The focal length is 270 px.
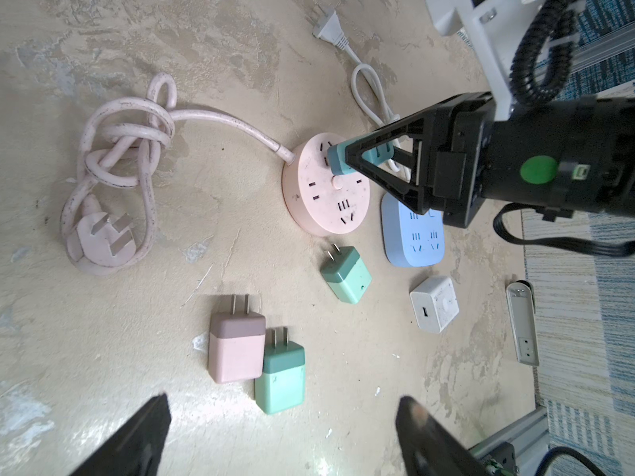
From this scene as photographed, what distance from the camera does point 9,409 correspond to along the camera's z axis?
137 millimetres

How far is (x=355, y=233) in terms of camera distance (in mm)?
335

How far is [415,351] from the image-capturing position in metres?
0.391

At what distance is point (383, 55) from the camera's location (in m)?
0.404

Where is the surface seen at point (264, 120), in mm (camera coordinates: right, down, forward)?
(-56, -112, 264)

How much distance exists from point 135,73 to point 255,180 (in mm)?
125

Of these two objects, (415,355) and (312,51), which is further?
(415,355)

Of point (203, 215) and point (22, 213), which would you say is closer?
point (22, 213)

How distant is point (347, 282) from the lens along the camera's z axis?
282 mm

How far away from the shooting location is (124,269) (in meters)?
0.179

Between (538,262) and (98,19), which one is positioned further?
(538,262)

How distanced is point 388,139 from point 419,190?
0.041m

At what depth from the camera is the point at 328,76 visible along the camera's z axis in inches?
12.85

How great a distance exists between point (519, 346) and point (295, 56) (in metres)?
0.660

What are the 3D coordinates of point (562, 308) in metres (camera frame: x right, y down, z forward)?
(0.533, 0.143, 0.671)

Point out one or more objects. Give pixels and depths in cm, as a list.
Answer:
- socket (323, 193): 26.8 cm
- plug (337, 160): 25.2 cm

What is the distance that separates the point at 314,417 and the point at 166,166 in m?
0.264

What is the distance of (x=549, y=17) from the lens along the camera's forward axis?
0.473 feet
